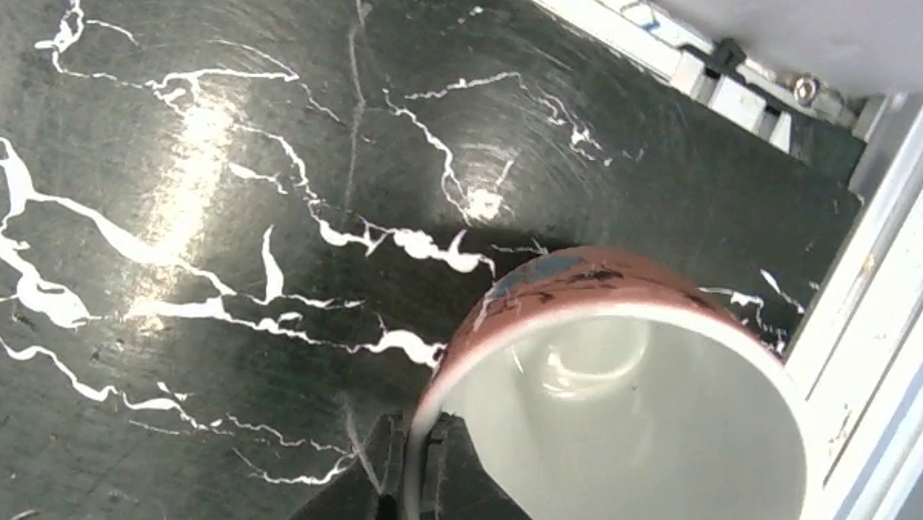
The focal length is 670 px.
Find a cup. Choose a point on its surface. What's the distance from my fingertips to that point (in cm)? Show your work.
Where the fingertips would meet: at (419, 430), depth ≈ 14.9 cm
Cup: at (628, 405), depth ≈ 18.8 cm
Ahead = object depth − fingertip depth = 18.8 − 14.9 = 3.9 cm
Right of the fingertips ≈ 5.7 cm
Down from the fingertips ≈ -0.2 cm
Straight-line distance = √(ahead² + right² + down²) = √(3.9² + 5.7² + (-0.2)²) = 6.9 cm
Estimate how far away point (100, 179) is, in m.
0.19
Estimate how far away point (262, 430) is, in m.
0.22
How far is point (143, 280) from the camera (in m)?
0.20
